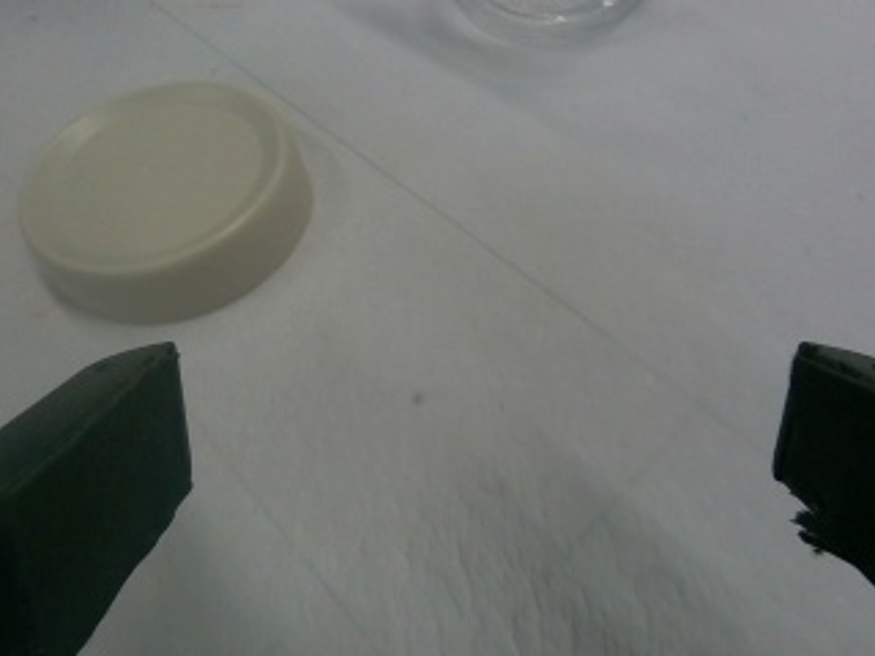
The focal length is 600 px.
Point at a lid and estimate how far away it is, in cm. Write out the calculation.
Location: (165, 195)
Endpoints: (36, 260), (297, 148)
Size in the image = √((297 - 36)² + (260 - 148)²) = 284 px
Real size ≈ 7.8 cm
Distance = focal length · real size / size in the image = 600 · 7.8 / 284 = 16.5 cm
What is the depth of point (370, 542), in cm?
13.2
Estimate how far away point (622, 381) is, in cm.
14.8
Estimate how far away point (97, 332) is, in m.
0.168
